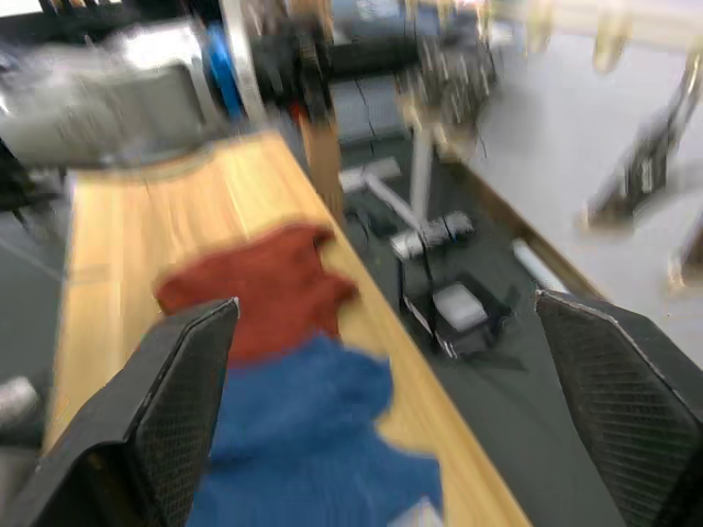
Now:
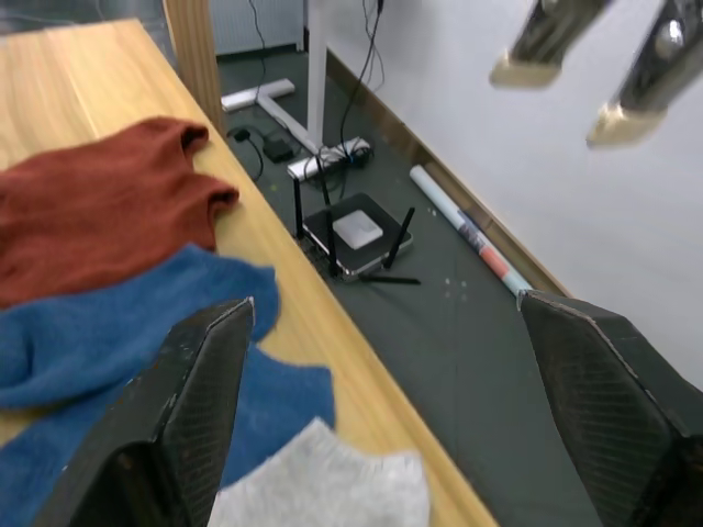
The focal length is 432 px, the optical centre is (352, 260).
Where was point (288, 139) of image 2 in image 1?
[393, 218]
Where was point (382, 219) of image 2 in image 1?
[484, 296]
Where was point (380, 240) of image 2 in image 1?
[482, 319]
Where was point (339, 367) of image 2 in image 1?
[448, 458]
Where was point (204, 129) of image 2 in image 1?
[331, 230]
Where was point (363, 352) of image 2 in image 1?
[469, 446]
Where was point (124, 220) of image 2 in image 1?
[267, 309]
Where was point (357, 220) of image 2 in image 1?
[458, 294]
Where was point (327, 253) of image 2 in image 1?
[428, 328]
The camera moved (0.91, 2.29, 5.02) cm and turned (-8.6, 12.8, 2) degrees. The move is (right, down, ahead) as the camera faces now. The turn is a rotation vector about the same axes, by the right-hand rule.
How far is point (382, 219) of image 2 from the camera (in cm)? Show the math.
Same point in image 1: (484, 296)
Lens distortion: small
Without the rotation = (484, 296) rotated by (8.6, -12.8, -2) degrees = (383, 228)
Disparity in y = 228 - 219 = 9 px, too small to triangulate
Depth: about 117.4 cm
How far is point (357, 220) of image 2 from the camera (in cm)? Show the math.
Same point in image 1: (458, 294)
Lens distortion: small
Without the rotation = (458, 294) rotated by (8.6, -12.8, -2) degrees = (359, 227)
Disparity in y = 227 - 220 = 7 px, too small to triangulate
Depth: about 116.0 cm
